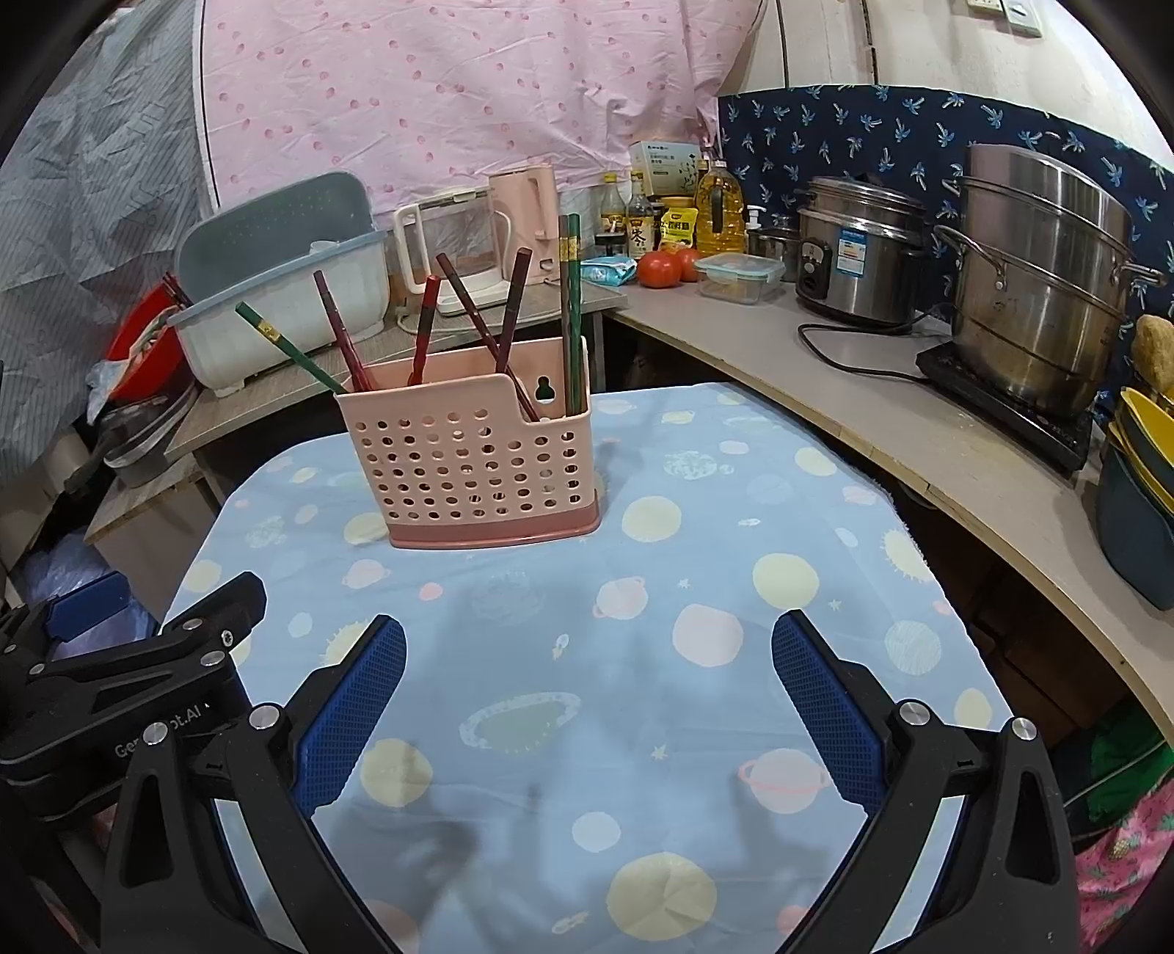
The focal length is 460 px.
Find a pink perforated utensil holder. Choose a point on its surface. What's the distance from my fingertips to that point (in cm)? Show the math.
Where the fingertips would meet: pixel (594, 619), depth ≈ 12.9 cm
Pink perforated utensil holder: pixel (458, 472), depth ≈ 32.7 cm
Ahead = object depth - fingertip depth = 32.7 - 12.9 = 19.8 cm
Right of the fingertips ≈ -9.8 cm
Down from the fingertips ≈ -5.2 cm
Distance = √(ahead² + right² + down²) = √(19.8² + (-9.8)² + (-5.2)²) = 22.7 cm
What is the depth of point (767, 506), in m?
0.381
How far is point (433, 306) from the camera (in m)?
0.250
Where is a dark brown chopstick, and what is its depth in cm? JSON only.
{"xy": [442, 260], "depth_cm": 30.1}
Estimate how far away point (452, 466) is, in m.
0.324
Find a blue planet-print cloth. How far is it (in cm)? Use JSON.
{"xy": [588, 763], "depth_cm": 22.4}
